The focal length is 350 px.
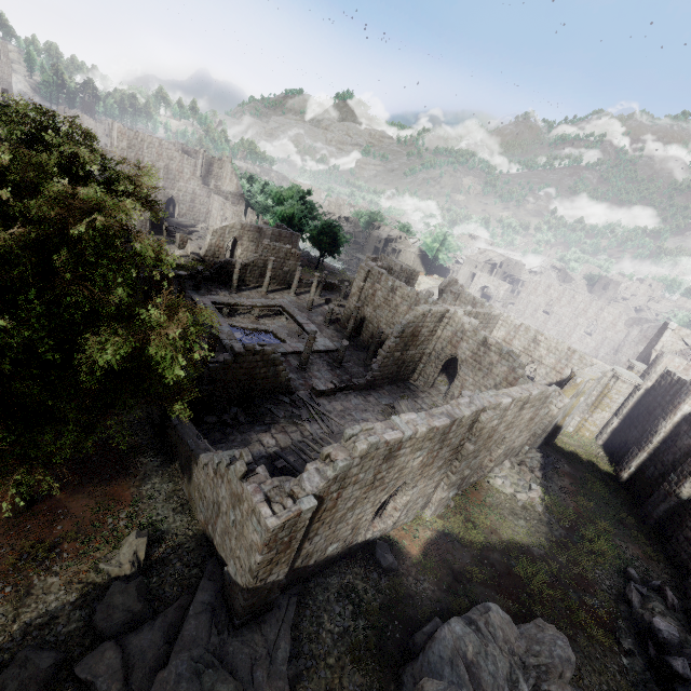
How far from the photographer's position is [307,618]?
11.6 meters

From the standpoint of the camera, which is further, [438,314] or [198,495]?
[438,314]

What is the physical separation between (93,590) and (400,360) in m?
21.2

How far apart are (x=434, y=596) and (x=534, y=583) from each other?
4.88 metres

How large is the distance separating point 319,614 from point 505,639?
19.7 feet

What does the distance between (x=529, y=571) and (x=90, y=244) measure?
20957 mm

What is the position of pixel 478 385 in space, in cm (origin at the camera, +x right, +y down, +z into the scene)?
(982, 298, 2544)

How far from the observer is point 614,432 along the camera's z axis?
27.9 metres

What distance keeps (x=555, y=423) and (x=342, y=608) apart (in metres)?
19.9

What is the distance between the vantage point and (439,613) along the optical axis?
12.7 metres

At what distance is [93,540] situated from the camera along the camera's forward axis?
12055mm

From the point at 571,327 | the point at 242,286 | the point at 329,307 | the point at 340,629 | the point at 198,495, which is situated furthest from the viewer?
the point at 571,327

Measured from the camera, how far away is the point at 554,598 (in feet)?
47.5

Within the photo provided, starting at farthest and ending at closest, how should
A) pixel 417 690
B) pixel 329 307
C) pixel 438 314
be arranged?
pixel 329 307 > pixel 438 314 > pixel 417 690

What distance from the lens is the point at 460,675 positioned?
9938 millimetres

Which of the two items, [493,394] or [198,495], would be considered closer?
[198,495]

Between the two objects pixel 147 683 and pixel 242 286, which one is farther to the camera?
pixel 242 286

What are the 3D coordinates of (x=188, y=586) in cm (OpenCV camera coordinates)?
(-524, 805, 1152)

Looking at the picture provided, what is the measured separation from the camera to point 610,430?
2808 cm

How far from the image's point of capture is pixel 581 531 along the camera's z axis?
18.6 m

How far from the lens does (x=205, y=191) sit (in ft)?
197

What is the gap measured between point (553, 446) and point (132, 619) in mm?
27245

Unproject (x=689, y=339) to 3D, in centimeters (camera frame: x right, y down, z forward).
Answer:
(3319, -57, 3334)
